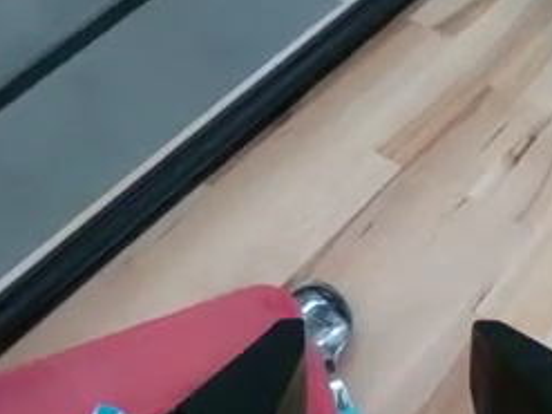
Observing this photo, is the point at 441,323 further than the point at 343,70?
No

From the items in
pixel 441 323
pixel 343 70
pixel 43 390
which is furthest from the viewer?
pixel 343 70

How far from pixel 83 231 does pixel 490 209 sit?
24.3 centimetres

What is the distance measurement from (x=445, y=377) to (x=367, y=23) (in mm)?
274

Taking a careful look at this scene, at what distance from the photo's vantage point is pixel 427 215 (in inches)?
16.67

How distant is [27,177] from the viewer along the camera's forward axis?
1.71 metres

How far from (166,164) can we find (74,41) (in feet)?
5.44

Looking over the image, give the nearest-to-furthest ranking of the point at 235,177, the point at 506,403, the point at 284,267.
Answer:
the point at 506,403, the point at 284,267, the point at 235,177

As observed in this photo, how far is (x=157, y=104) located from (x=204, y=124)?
1334 millimetres

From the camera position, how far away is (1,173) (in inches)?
68.56

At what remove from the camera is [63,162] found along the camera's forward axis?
5.650ft

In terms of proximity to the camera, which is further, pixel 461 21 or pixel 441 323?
pixel 461 21

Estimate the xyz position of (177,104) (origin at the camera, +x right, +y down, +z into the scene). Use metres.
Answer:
(-0.233, -0.247, 1.769)

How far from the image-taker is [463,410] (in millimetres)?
349

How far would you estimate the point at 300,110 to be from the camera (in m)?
0.50

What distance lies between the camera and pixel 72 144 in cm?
175.4

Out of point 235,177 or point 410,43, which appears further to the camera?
point 410,43

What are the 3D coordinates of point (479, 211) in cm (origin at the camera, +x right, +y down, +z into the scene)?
(12.0, 0.3, 41.9)

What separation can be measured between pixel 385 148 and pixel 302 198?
0.208ft

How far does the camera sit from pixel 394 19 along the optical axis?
0.54m

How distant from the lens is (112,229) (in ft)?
1.46

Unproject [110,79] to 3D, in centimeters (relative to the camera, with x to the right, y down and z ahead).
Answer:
(-41.6, -32.2, 187.4)

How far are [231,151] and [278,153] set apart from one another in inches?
1.22
